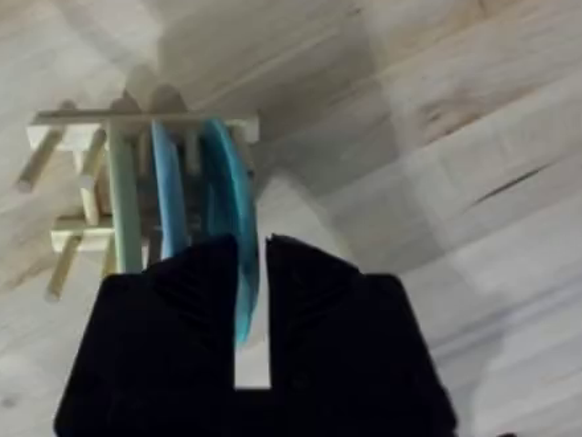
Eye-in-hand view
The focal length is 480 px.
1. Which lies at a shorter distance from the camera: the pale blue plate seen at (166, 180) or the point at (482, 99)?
The pale blue plate seen at (166, 180).
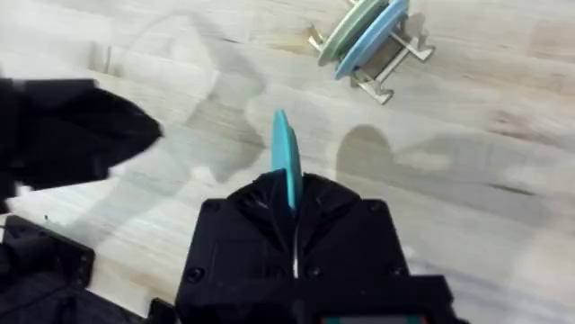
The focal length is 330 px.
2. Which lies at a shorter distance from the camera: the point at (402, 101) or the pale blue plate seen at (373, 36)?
The pale blue plate seen at (373, 36).
